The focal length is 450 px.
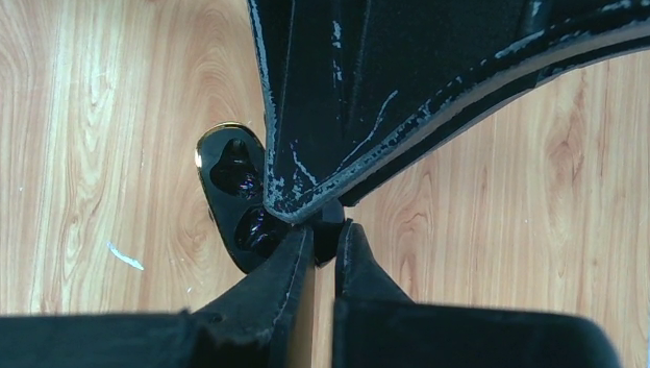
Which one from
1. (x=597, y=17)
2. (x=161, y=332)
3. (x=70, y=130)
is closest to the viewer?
(x=161, y=332)

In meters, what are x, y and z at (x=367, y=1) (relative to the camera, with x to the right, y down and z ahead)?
(0.009, -0.037, 0.089)

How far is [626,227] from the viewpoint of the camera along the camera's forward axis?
523 millimetres

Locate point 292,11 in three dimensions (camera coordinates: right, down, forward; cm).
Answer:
(-0.7, -3.9, 10.1)

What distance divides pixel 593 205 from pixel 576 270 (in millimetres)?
77

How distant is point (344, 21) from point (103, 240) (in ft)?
1.03

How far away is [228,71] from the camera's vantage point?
37.5 centimetres

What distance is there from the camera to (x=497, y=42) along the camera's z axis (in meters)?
0.08

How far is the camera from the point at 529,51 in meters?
0.07

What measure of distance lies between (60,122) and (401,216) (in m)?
0.29

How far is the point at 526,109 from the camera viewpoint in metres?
0.47

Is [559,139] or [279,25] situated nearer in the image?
[279,25]

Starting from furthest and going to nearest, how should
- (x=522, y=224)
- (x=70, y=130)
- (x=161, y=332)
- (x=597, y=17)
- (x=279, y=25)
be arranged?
(x=522, y=224)
(x=70, y=130)
(x=279, y=25)
(x=597, y=17)
(x=161, y=332)

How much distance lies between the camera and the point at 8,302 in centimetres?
32.7

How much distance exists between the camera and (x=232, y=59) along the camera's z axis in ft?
1.23

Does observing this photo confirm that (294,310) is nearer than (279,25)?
Yes

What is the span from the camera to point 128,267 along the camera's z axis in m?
0.35

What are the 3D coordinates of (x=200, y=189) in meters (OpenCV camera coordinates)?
(-0.101, 0.004, 0.368)

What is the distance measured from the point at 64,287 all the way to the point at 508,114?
0.44 metres

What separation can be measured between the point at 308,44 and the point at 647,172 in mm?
590

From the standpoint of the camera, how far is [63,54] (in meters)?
0.34

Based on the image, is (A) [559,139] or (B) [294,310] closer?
(B) [294,310]
